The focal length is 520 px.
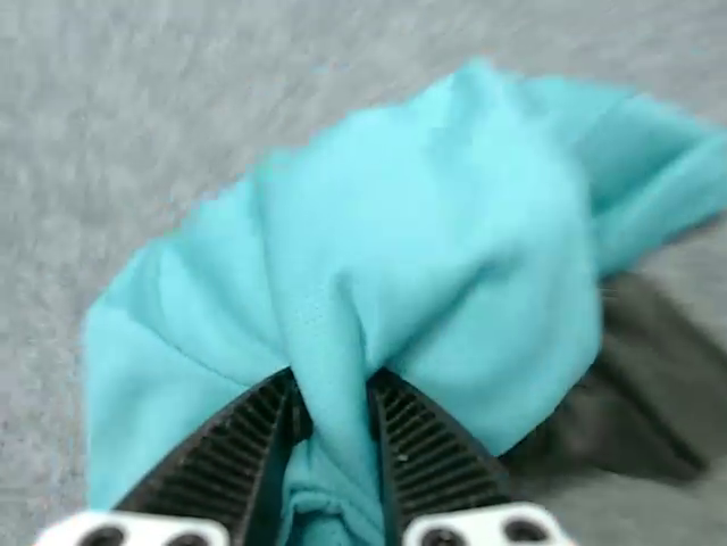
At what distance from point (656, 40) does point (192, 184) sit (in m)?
0.216

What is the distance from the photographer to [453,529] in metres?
0.070

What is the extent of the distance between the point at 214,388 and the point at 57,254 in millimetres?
135

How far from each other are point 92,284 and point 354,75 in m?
0.145

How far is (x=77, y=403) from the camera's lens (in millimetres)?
209

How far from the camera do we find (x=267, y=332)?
0.425ft

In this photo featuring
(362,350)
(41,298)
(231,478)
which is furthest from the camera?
(41,298)

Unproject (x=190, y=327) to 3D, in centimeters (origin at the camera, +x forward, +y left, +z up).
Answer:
(13.6, 4.2, -1.6)

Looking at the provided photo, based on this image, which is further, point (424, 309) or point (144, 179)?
point (144, 179)

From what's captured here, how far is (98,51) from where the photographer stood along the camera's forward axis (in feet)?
0.793

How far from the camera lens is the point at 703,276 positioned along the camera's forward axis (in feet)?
0.698

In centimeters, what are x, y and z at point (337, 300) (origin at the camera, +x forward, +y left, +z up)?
(11.8, 0.3, -0.8)

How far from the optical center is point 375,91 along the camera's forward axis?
0.231m

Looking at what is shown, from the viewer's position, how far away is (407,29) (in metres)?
0.236

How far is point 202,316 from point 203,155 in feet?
0.381

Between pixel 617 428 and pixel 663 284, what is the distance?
0.073 metres

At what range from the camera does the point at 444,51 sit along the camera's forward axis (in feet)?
0.766

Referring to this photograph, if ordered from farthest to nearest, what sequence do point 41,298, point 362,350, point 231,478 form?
1. point 41,298
2. point 362,350
3. point 231,478

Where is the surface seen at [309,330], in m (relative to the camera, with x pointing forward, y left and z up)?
(0.117, 0.010, -0.014)

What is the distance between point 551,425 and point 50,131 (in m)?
0.239

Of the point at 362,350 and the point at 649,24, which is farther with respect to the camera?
the point at 649,24

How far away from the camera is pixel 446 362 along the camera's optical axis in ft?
0.411
